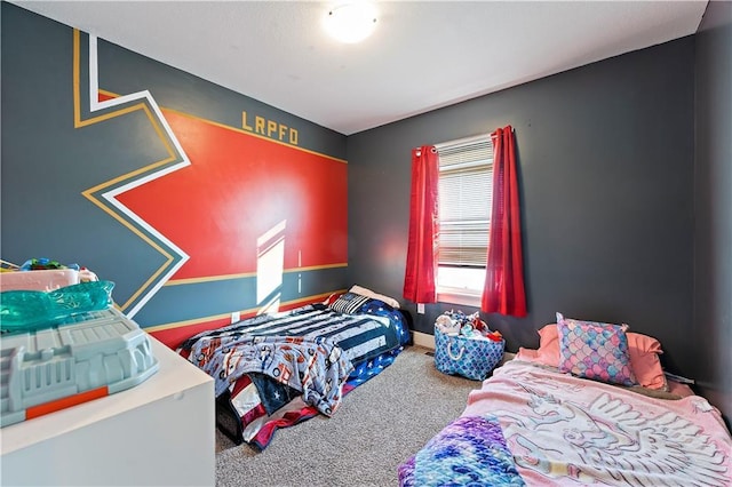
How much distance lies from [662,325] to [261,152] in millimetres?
3610

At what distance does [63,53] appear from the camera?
1.96 meters

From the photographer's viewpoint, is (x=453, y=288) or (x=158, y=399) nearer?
(x=158, y=399)

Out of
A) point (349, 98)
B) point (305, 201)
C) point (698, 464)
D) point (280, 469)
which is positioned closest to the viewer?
point (698, 464)

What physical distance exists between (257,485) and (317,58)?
274 cm

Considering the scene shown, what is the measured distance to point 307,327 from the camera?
2764 mm

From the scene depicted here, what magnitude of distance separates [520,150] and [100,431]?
3.07m

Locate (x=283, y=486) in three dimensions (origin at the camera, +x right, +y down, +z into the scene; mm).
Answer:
(-408, 1195, 1484)

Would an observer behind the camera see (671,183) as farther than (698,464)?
Yes

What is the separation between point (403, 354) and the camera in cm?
314

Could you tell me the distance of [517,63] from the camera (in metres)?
2.37

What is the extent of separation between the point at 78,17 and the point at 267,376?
2584 millimetres

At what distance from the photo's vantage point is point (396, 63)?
7.79ft

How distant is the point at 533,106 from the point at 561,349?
6.56 feet

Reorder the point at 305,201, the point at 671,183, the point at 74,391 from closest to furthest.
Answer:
1. the point at 74,391
2. the point at 671,183
3. the point at 305,201

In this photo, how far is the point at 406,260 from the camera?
345 cm

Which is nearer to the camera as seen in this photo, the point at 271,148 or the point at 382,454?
the point at 382,454

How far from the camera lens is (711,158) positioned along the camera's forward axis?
1710 mm

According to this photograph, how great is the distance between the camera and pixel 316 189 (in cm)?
367

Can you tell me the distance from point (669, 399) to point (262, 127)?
12.2ft

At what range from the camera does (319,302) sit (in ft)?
12.2

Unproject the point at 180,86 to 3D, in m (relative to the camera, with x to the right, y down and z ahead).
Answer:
(-1.54, -1.30, 2.50)

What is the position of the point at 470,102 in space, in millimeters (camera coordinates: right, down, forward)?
(1036, -1399, 2990)
